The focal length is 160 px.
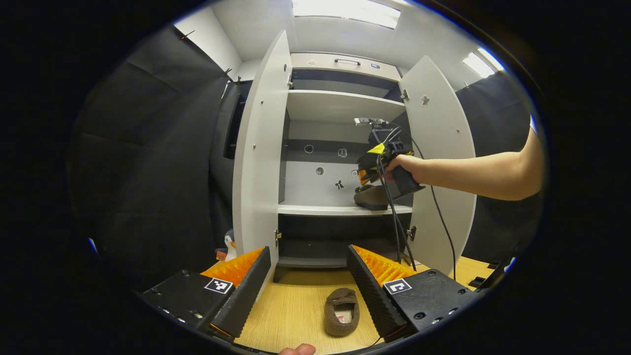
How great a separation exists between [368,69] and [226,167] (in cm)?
94.1

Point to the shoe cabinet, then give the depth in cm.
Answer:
[340, 106], 56.1 cm

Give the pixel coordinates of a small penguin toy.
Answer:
(227,244)

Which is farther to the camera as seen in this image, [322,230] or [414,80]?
[322,230]

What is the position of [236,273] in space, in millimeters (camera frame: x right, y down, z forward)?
(-57, 79, 87)

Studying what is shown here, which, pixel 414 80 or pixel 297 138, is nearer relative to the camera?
pixel 414 80

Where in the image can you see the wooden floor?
(296,310)

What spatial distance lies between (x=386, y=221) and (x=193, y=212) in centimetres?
101.3

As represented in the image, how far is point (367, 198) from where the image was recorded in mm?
495

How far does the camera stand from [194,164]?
681mm

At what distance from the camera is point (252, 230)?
252 millimetres

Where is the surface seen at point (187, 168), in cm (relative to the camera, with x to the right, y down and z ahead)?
(-66.5, -6.5, 63.6)

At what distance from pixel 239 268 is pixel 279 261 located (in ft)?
1.353

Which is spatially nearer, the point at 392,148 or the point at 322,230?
the point at 392,148

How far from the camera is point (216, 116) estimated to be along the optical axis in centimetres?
79.5

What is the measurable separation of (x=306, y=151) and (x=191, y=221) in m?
0.769

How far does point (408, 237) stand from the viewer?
0.468 m

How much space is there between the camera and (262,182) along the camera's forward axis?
0.320 metres

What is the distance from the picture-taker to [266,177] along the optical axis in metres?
0.352

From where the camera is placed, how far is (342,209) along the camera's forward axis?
481mm
